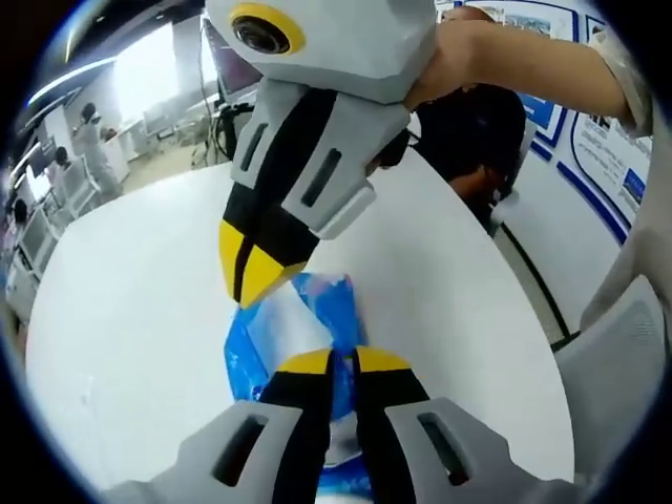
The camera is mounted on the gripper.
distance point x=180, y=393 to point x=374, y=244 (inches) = 10.4
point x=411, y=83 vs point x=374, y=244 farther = point x=374, y=244
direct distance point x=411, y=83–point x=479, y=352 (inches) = 8.6
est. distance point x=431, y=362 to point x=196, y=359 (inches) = 8.4
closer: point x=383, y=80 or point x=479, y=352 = point x=383, y=80
